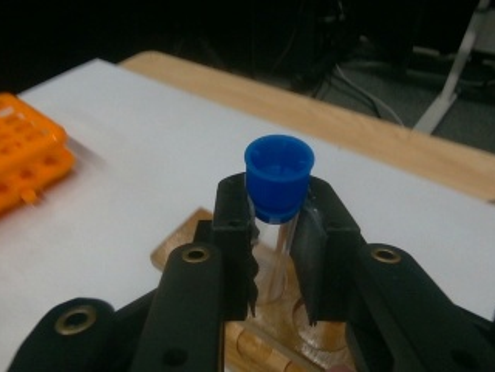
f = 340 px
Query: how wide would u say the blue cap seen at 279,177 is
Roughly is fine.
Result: about 14mm
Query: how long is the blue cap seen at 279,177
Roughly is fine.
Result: about 21mm
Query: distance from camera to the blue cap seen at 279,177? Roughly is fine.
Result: about 70mm
